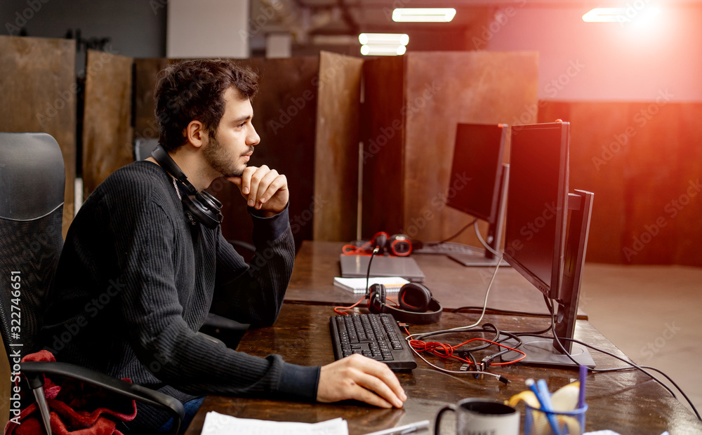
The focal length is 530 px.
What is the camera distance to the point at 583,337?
137 cm

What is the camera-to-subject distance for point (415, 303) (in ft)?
4.91

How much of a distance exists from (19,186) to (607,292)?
4.73 metres

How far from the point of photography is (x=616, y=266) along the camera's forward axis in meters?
5.69

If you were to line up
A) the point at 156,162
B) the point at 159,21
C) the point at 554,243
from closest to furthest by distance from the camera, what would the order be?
1. the point at 554,243
2. the point at 156,162
3. the point at 159,21

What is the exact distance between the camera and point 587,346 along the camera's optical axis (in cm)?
126

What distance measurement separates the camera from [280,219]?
159cm

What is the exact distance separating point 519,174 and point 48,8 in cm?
465

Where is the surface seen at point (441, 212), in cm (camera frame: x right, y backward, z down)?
(57, -335, -3)

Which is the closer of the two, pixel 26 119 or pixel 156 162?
pixel 156 162

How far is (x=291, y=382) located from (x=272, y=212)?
0.71m

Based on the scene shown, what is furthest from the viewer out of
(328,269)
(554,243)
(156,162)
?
(328,269)

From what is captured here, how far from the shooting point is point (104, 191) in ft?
3.93

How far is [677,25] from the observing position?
6.50 meters

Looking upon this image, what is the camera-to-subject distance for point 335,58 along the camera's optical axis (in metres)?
3.55

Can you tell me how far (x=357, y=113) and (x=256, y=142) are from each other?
2346 mm

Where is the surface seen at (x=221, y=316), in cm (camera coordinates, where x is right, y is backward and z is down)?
(-44, -179, 33)

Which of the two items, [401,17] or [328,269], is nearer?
[328,269]

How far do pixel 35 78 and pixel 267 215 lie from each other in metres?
2.71

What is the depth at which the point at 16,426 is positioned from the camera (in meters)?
1.08

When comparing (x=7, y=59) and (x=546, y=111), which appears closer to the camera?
(x=7, y=59)

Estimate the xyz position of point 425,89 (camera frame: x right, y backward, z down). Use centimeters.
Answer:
(47, -332, -80)

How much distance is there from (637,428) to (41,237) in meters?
1.36
